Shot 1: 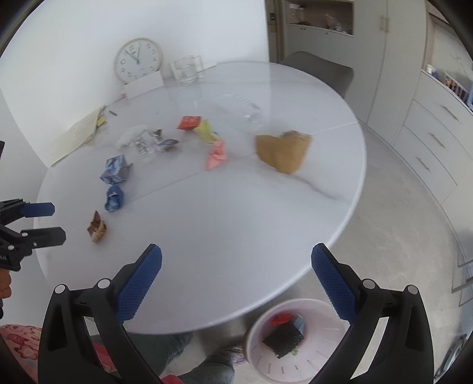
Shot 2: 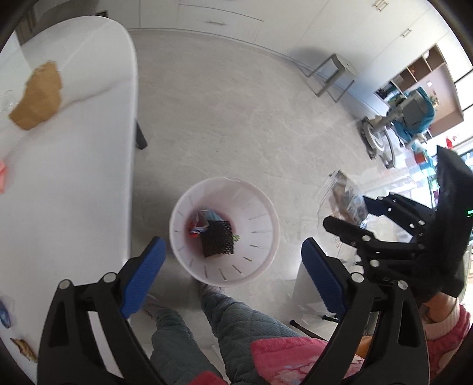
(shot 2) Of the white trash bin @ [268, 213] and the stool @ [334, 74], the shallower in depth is the white trash bin.
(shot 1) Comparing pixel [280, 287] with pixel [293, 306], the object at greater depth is pixel [293, 306].
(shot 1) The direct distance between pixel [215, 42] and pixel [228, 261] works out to 1.022 m.
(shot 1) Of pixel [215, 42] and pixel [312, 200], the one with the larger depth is pixel [215, 42].
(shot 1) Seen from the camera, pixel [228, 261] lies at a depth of 0.232 m.
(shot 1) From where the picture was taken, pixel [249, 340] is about 0.317 m away.
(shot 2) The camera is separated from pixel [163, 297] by 0.748 m.
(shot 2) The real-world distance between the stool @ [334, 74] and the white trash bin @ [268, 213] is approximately 1.589 m.
